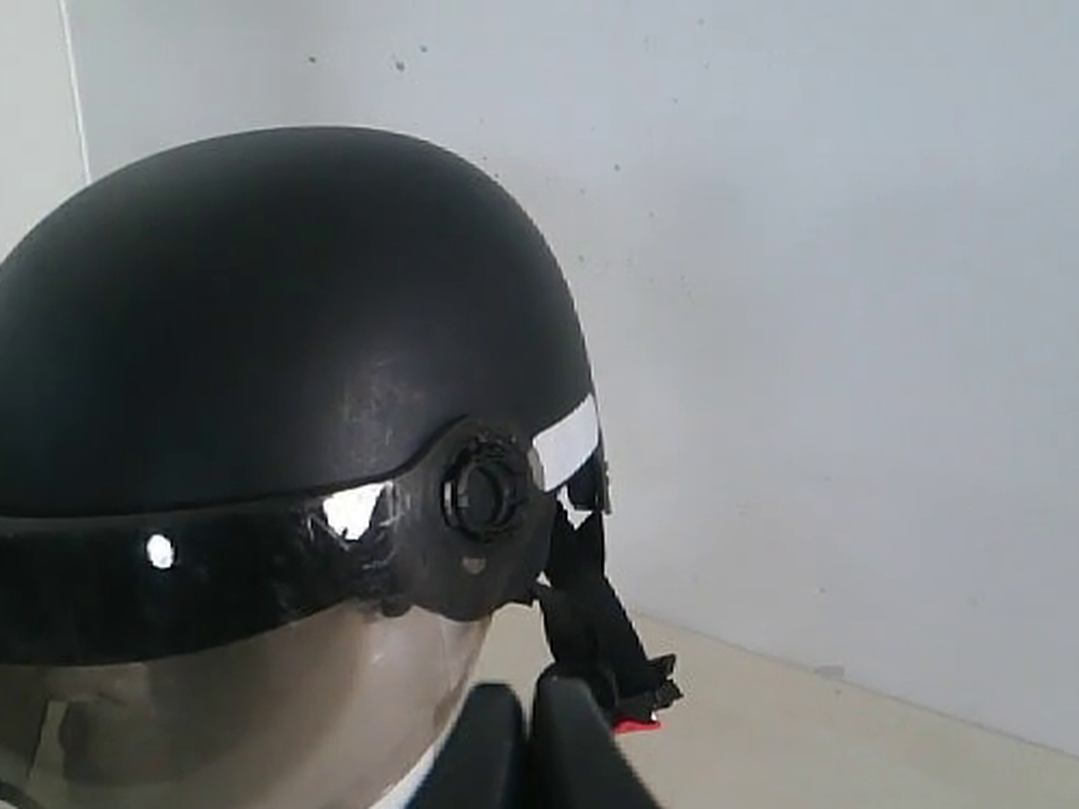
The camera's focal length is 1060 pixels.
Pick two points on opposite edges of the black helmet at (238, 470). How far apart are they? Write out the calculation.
True size ≈ 22.4 cm
Opposite edges: (126, 169), (364, 808)
Size in the image = sqrt((364 - 126)^2 + (808 - 169)^2) = 682 px
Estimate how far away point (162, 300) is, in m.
0.308
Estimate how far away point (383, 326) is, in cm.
31.9
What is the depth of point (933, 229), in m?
0.653
